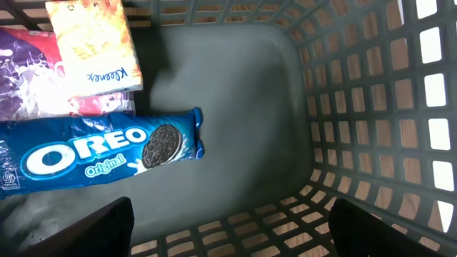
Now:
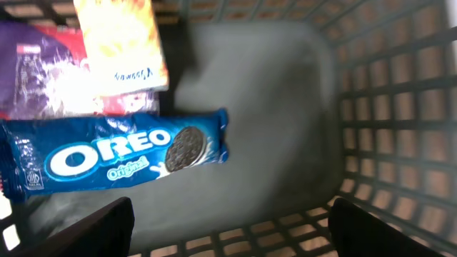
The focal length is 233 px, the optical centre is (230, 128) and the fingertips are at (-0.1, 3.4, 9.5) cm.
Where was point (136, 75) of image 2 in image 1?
[111, 76]
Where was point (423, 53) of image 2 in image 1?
[370, 53]
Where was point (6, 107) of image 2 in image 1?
out of view
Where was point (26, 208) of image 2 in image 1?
[1, 212]
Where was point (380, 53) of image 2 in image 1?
[337, 54]
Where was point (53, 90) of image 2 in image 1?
[27, 92]
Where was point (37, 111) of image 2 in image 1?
[11, 113]
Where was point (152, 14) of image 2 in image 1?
[124, 19]
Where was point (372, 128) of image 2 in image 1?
[333, 121]
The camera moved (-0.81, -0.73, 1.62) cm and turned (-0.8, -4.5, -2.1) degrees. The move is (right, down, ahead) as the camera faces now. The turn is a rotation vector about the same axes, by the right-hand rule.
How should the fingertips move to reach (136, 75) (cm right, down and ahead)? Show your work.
Same point in image 1: (111, 76)
Lens distortion: small
Without the rotation = (111, 76) rotated by (0.8, 4.5, 2.1) degrees = (135, 71)
Disparity in y = 71 - 75 = -4 px, too small to triangulate
Depth by eye: about 16.6 cm
Right of the camera = (x - centre x) * depth / focal length = (136 - 230) * 16.6 / 233 = -6.7 cm
Down from the camera = (y - centre y) * depth / focal length = (75 - 128) * 16.6 / 233 = -3.8 cm
From the fingertips = (right, down, depth) - fingertips = (-6.7, -3.8, 16.6) - (-0.1, 3.4, 9.5) = (-6.6, -7.2, 7.1) cm
Between the fingers? no
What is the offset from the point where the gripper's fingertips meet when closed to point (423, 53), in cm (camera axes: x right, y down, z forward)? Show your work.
Same point in image 1: (370, 53)
Lens distortion: small
Without the rotation = (370, 53) rotated by (0.8, 4.5, 2.1) degrees = (400, 51)
Disparity in x = 400 - 423 = -23 px
Pixels from centre = 400 - 230 = 170 px
Depth = (focal length * move right - pixels from centre * move ahead) / disparity = (233 * (-0.81) - 170 * 1.62) / (-23) = (-188.73 - 275.4) / (-23) = -464.13 / (-23) = 20.2 cm
Right of the camera: about 17.0 cm
Down from the camera: about -6.6 cm
From the fingertips = (right, down, depth) - fingertips = (17.0, -6.6, 20.2) - (-0.1, 3.4, 9.5) = (17.1, -10.0, 10.7) cm
Between the fingers? no
